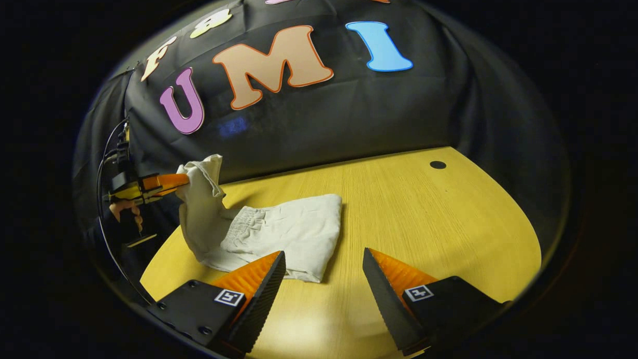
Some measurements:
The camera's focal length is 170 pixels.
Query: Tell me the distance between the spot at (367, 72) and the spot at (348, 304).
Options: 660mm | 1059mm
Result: 660mm
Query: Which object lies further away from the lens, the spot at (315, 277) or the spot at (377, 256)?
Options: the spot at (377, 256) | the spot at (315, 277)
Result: the spot at (315, 277)
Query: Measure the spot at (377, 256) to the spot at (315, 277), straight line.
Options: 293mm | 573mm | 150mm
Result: 150mm
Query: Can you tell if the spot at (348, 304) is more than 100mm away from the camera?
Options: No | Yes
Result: Yes
